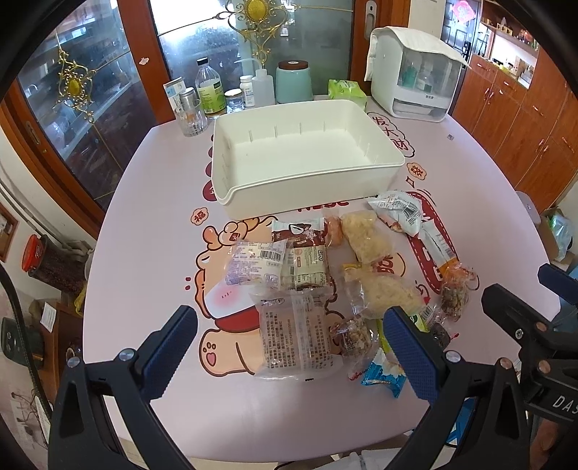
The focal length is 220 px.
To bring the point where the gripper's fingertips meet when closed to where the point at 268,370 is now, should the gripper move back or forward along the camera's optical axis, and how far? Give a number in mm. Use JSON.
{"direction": "forward", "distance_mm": 97}

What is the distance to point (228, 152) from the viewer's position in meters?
0.457

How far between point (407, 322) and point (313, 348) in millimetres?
168

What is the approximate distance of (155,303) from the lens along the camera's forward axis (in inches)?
12.05

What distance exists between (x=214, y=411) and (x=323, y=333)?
18.8 centimetres

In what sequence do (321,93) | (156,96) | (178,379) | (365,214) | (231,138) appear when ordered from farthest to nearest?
(321,93)
(156,96)
(231,138)
(365,214)
(178,379)

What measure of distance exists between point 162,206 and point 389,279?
1.436ft

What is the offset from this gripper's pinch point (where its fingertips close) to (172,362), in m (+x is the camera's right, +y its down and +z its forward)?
(-0.049, 0.015, -0.054)

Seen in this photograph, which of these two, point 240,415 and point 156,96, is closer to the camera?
point 240,415

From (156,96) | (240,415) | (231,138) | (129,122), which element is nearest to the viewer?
(240,415)

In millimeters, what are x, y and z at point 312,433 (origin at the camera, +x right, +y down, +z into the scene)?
(32, 243, 210)

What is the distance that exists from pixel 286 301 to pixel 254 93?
1.916 feet

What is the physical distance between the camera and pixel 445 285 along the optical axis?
278mm

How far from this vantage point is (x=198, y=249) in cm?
35.0

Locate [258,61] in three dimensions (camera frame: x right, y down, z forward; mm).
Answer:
(-91, -574, 514)

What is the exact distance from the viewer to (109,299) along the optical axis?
0.308m

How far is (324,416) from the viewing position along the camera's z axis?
0.221 m

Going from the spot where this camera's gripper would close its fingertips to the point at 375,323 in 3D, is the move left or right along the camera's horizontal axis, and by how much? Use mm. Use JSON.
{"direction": "right", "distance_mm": 118}

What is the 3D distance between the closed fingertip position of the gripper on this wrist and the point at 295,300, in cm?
13.6

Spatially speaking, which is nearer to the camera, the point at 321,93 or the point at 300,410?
the point at 300,410

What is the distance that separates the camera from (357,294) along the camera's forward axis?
26.5 centimetres

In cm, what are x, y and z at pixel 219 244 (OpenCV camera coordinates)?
(-11.2, -0.1, 35.3)

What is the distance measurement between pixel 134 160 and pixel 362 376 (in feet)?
2.453

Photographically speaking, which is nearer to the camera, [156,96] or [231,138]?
[231,138]

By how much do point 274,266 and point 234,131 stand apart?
343 millimetres

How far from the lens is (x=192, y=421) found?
0.216m

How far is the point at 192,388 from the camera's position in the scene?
243 mm
